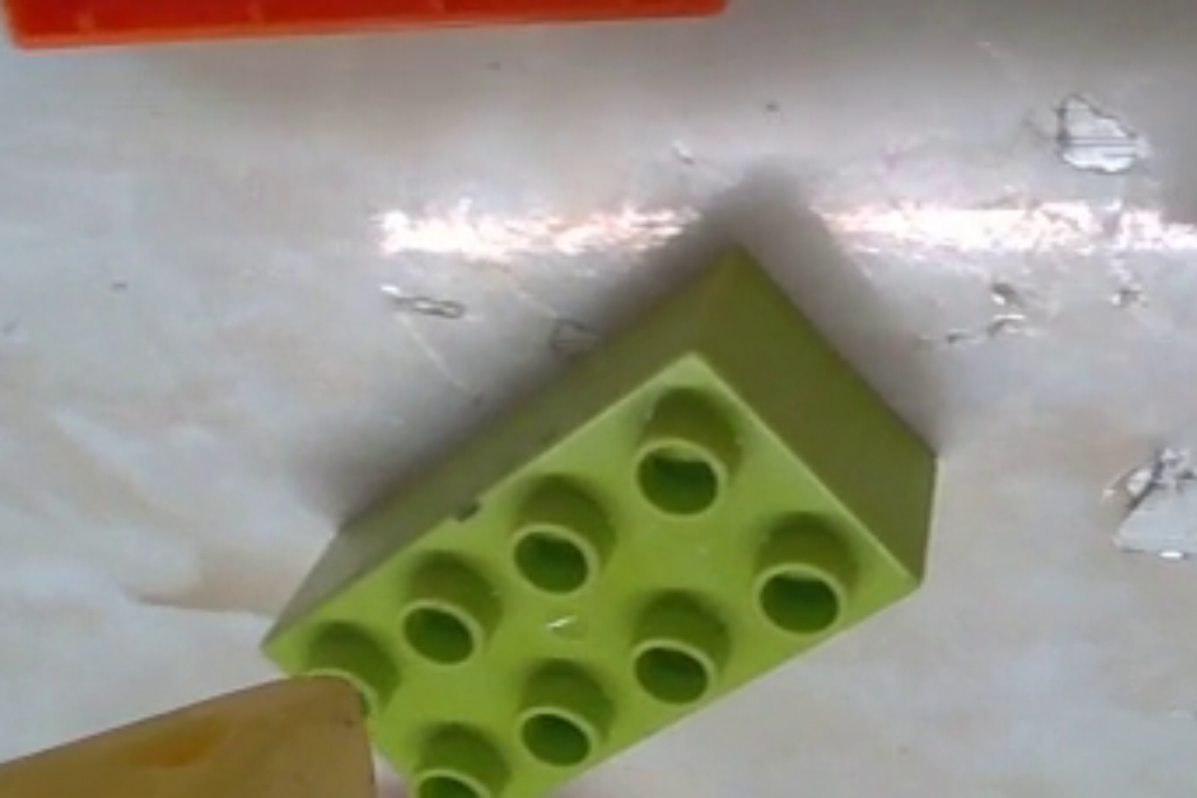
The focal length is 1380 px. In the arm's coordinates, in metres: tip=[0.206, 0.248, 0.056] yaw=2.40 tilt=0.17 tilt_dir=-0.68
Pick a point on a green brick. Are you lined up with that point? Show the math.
Green brick: at (705, 505)
Where the gripper would land: (885, 427)
Gap right in the image ≈ -0.014 m
Gap up in the image ≈ -0.001 m
Image right, in the arm's axes = (cos(yaw), sin(yaw)) = (cos(2.40), sin(2.40)) = (-0.737, 0.675)
Image up, in the arm's axes = (-sin(yaw), cos(yaw)) = (-0.675, -0.737)
Move = gap right × image right + gap up × image up = -0.014 × (-0.737, 0.675) + (-0.001) × (-0.675, -0.737) = (0.011, -0.009) m
Target = tip + move = (0.206, 0.248) + (0.011, -0.009) = (0.217, 0.239) m
Distance to move = √(0.011² + (-0.009)²) = 0.014 m
Lined up (within 0.02 m)? 0.014 < 0.02, so yes
